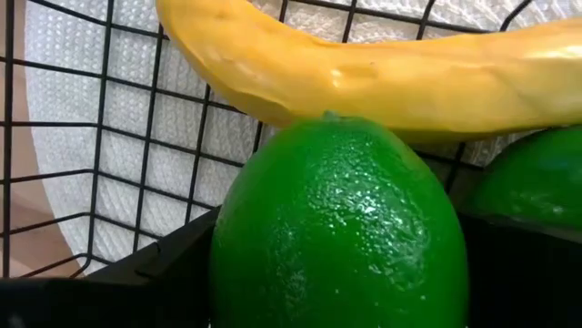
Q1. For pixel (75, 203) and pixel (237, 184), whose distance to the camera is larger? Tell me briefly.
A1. Pixel (75, 203) is farther.

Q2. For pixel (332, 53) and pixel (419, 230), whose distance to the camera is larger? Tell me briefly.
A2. Pixel (332, 53) is farther.

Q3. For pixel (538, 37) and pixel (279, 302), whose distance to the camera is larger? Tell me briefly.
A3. Pixel (538, 37) is farther.

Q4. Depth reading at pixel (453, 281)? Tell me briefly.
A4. Looks like 6.5 cm.

